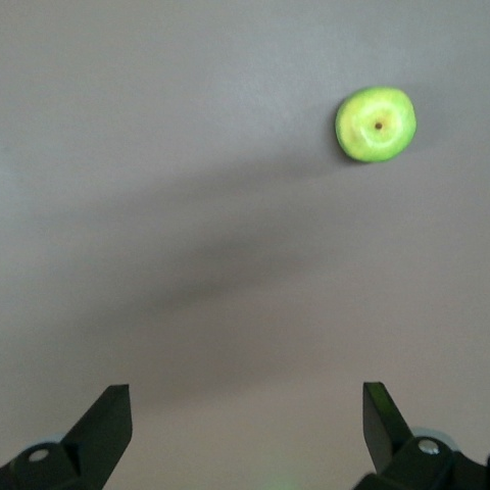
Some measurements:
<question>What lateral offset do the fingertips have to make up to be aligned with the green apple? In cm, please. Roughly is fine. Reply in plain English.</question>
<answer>12cm to the right, roughly.</answer>
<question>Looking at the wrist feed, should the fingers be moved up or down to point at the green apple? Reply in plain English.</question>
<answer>Looks like up.</answer>
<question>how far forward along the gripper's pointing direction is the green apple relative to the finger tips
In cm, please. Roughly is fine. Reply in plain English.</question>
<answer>25cm or so.</answer>
